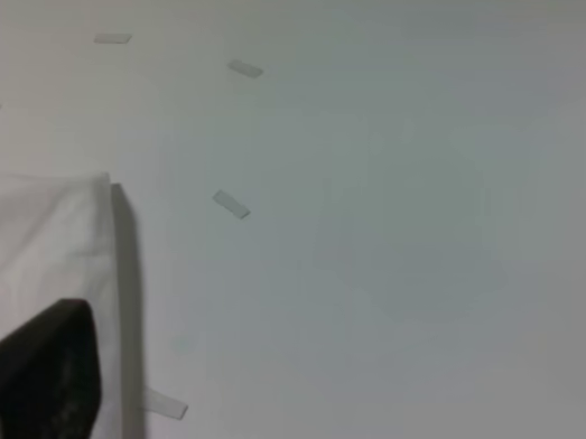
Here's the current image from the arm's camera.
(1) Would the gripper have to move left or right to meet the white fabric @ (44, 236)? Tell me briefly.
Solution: Pretty sure it's left.
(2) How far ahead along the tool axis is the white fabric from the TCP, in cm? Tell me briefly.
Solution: Looks like 25.8 cm.
